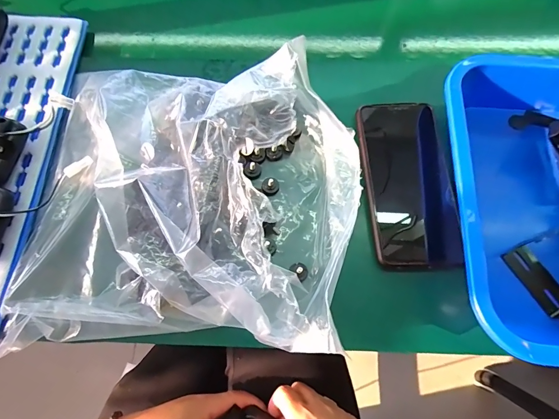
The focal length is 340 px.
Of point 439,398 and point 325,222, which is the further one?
point 439,398

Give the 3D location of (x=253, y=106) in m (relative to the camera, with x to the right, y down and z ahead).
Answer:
(-0.020, -0.076, 0.253)

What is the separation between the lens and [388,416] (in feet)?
3.178

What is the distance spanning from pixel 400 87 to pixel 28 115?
39.1cm

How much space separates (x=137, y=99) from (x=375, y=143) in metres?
0.561

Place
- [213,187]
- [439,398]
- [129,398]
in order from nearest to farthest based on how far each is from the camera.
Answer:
1. [213,187]
2. [129,398]
3. [439,398]

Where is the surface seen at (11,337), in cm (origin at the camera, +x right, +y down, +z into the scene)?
(-21.6, 10.3, 25.7)

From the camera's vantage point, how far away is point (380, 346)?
283mm

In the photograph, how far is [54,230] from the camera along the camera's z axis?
0.917ft

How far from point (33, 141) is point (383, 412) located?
1048 mm

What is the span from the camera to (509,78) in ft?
1.156

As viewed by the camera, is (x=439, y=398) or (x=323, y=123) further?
(x=439, y=398)

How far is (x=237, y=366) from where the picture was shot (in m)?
0.405

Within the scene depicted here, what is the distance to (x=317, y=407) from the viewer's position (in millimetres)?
319

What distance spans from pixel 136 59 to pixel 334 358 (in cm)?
41.0

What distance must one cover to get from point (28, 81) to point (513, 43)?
1.751ft

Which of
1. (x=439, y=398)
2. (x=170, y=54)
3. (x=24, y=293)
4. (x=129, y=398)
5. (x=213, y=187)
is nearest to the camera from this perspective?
(x=213, y=187)

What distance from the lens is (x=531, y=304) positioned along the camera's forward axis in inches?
12.02

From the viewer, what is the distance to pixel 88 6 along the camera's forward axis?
1.292 feet

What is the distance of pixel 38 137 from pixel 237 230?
24.4cm

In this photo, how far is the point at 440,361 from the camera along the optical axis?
1.004 metres

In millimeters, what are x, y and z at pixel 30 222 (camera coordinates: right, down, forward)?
(-229, 12, 295)

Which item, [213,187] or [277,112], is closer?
[213,187]
